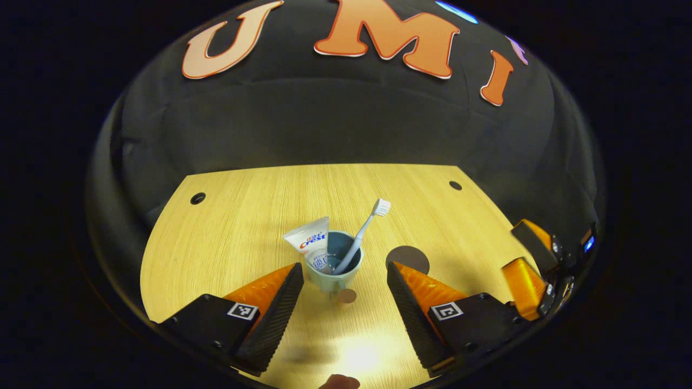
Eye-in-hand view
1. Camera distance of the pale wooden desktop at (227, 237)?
32.7 cm.
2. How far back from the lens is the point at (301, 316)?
21.2 cm.
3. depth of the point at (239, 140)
44.6 cm.
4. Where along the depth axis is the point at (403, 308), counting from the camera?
9.1 cm.
